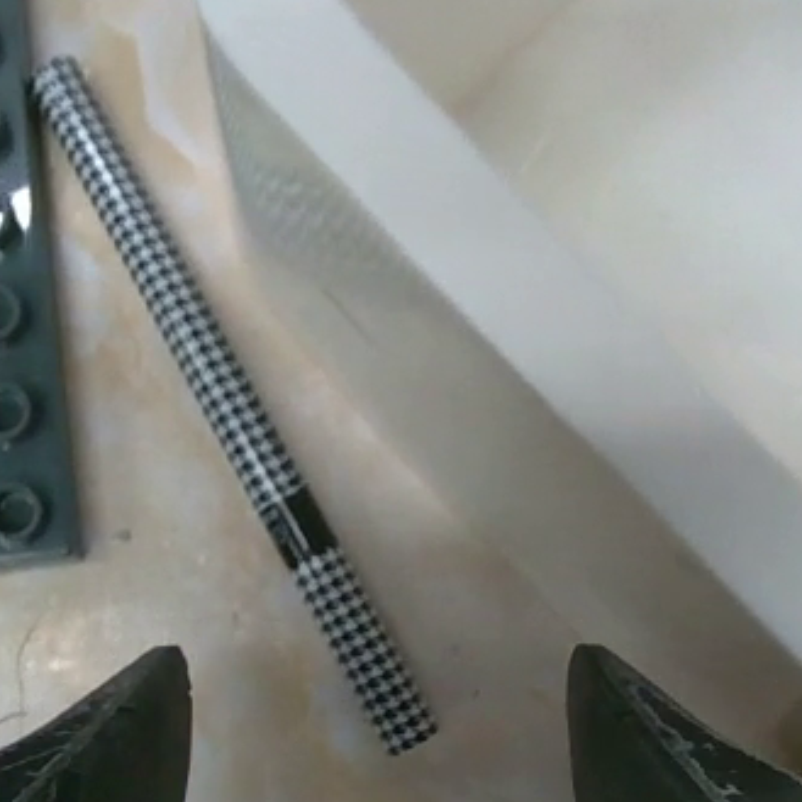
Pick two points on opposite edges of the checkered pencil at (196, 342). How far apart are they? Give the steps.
Physical span ~ 13.0 cm
Opposite edges: (47, 66), (415, 745)
Span in the image = sqrt((415 - 47)**2 + (745 - 66)**2) = 772 px
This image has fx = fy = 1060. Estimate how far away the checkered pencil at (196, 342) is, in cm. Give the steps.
Distance from the camera = focal length * physical span / span in the image = 1060 * 13.0 / 772 = 17.8 cm
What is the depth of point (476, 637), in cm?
18.1
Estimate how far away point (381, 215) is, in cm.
10.8
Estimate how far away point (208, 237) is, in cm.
18.3
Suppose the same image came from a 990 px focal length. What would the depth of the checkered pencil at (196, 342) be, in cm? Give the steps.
Distance from the camera = focal length * physical span / span in the image = 990 * 13.0 / 772 = 16.7 cm
